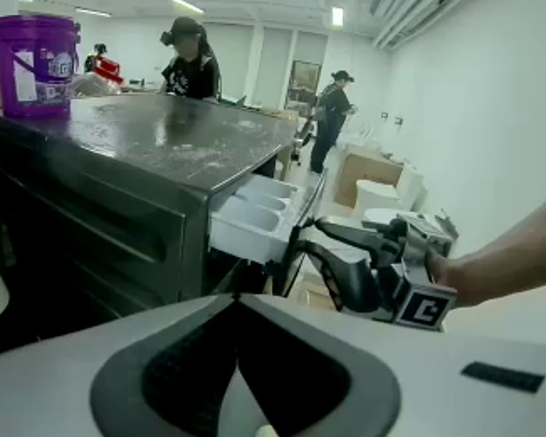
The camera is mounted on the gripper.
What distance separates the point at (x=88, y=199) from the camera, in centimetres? 26.7
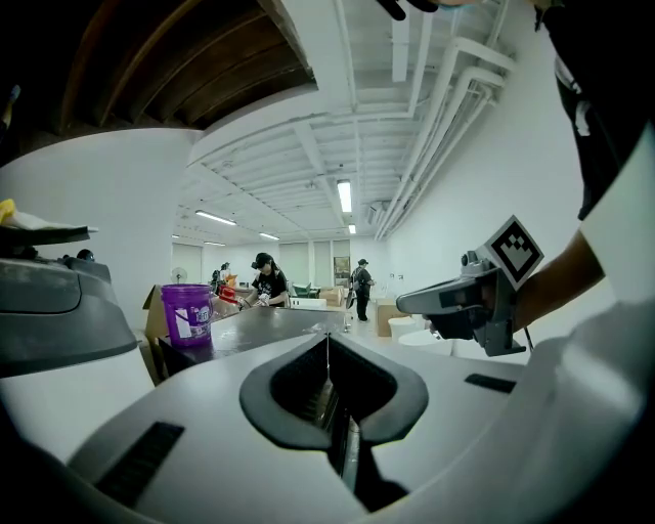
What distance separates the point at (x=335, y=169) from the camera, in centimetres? 226.9
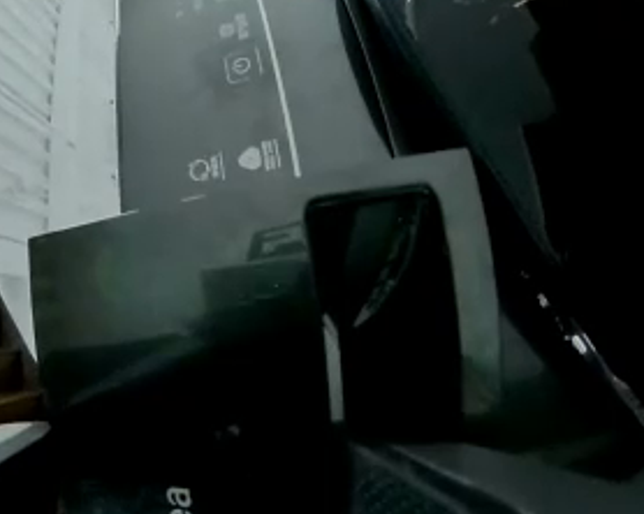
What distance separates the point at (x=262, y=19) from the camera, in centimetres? 16.8
